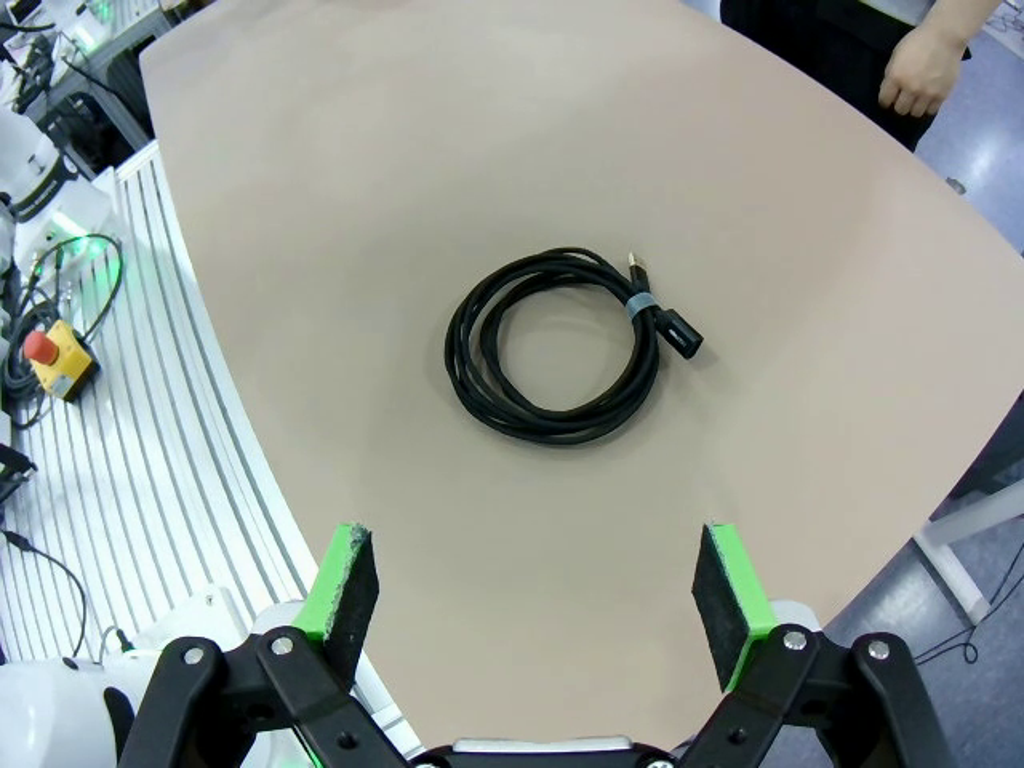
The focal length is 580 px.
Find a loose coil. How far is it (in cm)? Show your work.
Location: (469, 344)
Opposite edges: (475, 418), (646, 272)
Size in pixels = sqrt((646 - 475)^2 + (418 - 272)^2) = 225 px
Physical size ≈ 15.2 cm
Depth = focal length * physical size / size in pixels = 580 * 15.2 / 225 = 39.2 cm
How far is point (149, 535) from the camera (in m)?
0.53
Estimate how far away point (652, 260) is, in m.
0.40
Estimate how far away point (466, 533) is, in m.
0.34
